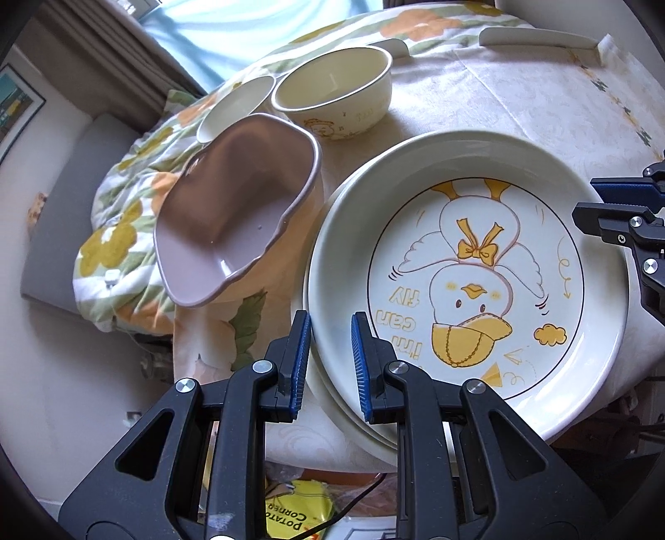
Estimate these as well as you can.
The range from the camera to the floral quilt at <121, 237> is 58 cm.
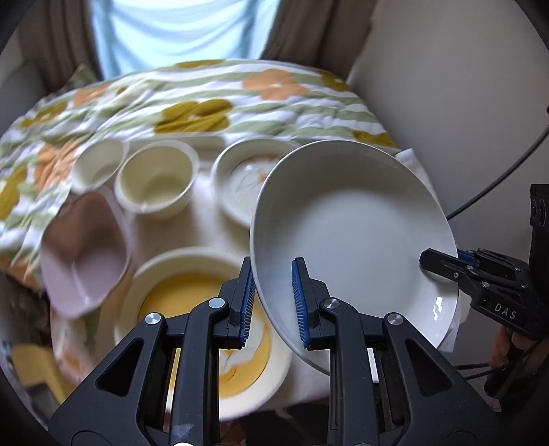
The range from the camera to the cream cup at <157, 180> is 28 cm.
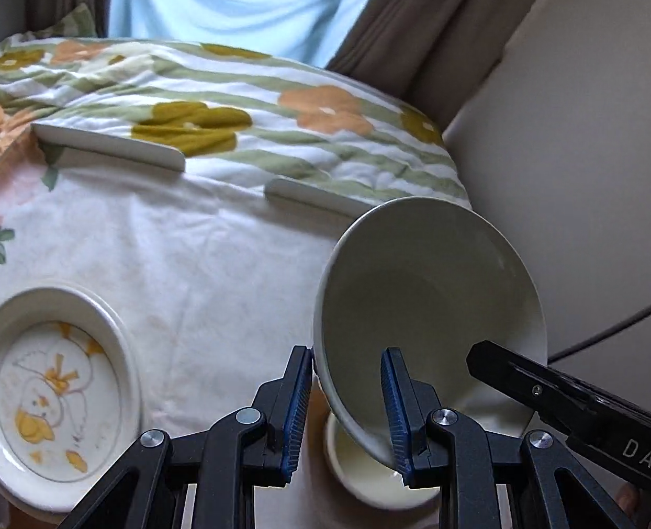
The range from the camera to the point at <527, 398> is 11 cm.
